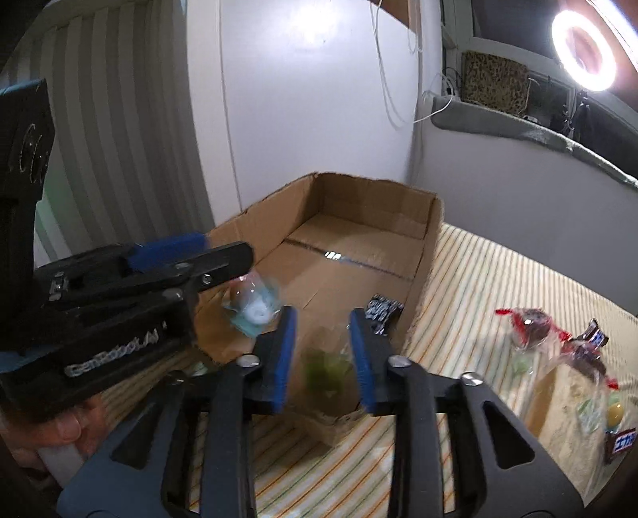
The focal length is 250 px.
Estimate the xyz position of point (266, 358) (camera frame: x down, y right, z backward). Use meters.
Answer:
(0.037, -0.019, -0.080)

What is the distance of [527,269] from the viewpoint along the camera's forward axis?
0.220 meters

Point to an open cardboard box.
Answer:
[431,247]

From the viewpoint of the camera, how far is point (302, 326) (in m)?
0.178

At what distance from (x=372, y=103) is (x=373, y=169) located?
0.144 meters

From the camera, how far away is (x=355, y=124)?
1.229ft

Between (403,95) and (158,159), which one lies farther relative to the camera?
(403,95)

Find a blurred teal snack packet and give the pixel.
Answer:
(255, 311)

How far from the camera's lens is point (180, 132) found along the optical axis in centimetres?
19.1

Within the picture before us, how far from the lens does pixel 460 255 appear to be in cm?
24.9

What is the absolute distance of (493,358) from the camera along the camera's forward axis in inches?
5.65

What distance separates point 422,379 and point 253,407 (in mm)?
52

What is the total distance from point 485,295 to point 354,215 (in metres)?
0.179

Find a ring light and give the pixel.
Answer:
(584, 50)

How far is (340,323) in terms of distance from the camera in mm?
180

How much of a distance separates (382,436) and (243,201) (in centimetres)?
24.8

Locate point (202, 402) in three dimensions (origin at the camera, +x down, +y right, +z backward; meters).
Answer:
(0.048, -0.038, -0.062)

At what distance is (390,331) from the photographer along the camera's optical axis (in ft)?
0.549

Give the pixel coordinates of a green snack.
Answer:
(325,367)

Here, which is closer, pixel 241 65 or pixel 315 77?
pixel 241 65

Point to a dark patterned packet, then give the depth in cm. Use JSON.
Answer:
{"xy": [383, 311], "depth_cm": 18.0}

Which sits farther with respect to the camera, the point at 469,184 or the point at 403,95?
the point at 469,184
